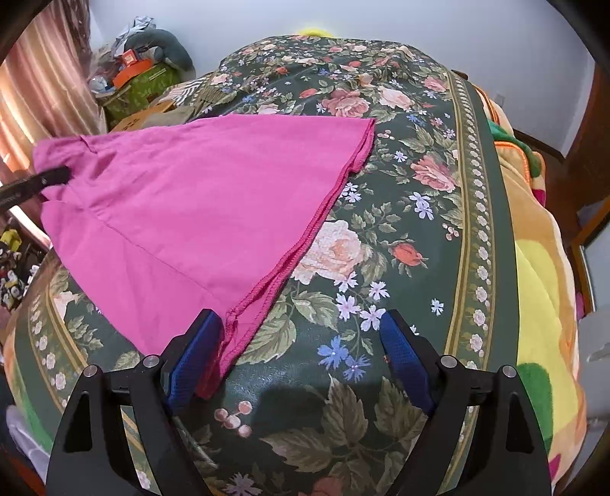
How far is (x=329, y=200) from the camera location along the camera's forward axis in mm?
172

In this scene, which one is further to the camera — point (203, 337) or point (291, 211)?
point (291, 211)

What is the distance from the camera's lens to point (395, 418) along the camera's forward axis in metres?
0.086

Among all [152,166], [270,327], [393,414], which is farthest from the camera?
[152,166]

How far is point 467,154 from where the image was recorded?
207 mm

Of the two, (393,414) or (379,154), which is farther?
(379,154)

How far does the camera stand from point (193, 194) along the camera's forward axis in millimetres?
173

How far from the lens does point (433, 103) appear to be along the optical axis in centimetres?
25.9

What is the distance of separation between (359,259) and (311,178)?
8.0cm

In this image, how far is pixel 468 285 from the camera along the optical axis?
131 mm

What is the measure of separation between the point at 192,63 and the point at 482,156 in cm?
186.3

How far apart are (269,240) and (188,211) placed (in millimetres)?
69

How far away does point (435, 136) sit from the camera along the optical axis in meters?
0.221

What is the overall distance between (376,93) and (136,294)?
0.360 meters

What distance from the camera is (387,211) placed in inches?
6.49

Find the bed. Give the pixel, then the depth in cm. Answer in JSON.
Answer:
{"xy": [419, 213], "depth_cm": 16.3}

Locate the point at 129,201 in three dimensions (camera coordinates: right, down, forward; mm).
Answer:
(-158, -49, 175)

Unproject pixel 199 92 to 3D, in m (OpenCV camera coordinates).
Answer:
(-0.280, -0.455, 0.508)
